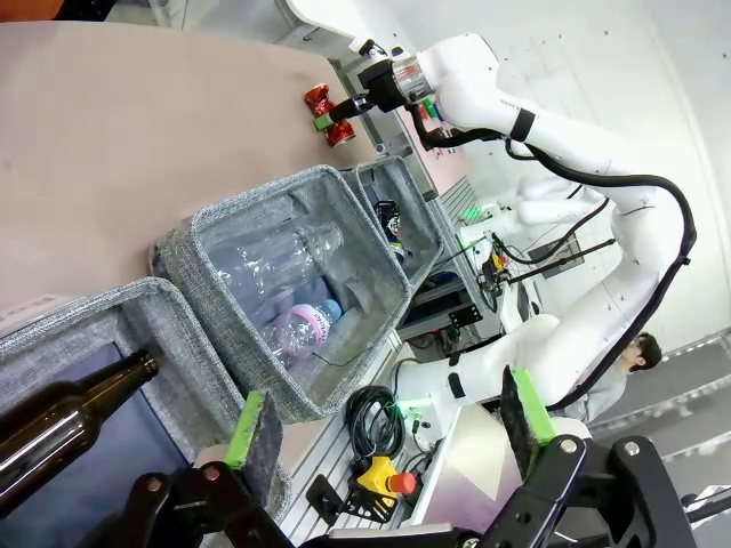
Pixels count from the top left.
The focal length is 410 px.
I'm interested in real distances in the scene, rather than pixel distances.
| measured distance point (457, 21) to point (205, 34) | 2887 mm |
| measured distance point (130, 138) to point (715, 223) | 3896 mm |
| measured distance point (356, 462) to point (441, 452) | 270 mm |
